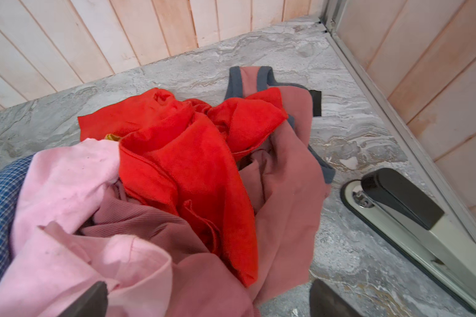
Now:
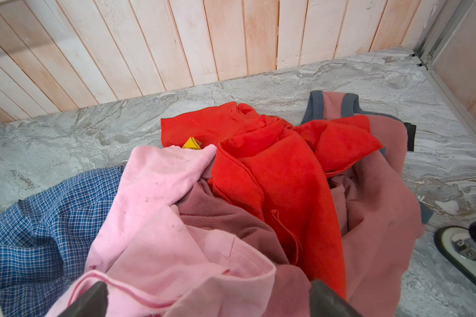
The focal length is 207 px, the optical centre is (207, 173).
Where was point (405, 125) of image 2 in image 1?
[310, 93]
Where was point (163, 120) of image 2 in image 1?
[80, 119]
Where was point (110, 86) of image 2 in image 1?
[12, 86]
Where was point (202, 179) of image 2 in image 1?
[118, 180]
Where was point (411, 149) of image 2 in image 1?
[318, 114]
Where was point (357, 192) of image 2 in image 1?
[272, 165]
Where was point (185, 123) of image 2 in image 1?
[105, 118]
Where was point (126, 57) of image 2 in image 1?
[21, 49]
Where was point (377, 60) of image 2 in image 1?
[288, 30]
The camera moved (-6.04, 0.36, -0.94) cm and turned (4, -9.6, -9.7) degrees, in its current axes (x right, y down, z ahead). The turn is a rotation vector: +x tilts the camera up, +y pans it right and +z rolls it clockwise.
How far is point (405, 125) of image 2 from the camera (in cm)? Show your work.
In image 1: (310, 93)
Lens distortion: small
Corrected for the turn = (310, 93) rotated by (-4, 9.6, 9.7) degrees = (367, 124)
Disparity in x = 367 − 405 = -38 px
Pixels from centre = 367 − 207 = 160 px
Depth = (focal length × move right − pixels from centre × move ahead) / disparity = (207 × (-6.04) − 160 × (-0.94)) / (-38) = (-1250.28 − (-150.4)) / (-38) = -1099.88 / (-38) = 28.9 cm
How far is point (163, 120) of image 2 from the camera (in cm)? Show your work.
In image 1: (80, 119)
Lens distortion: small
Corrected for the turn = (80, 119) rotated by (-4, 9.6, 9.7) degrees = (134, 122)
Disparity in x = 134 − 163 = -29 px
Pixels from centre = 134 − 207 = -73 px
Depth = (focal length × move right − pixels from centre × move ahead) / disparity = (207 × (-6.04) − (-73) × (-0.94)) / (-29) = (-1250.28 − 68.62) / (-29) = -1318.9 / (-29) = 45.5 cm
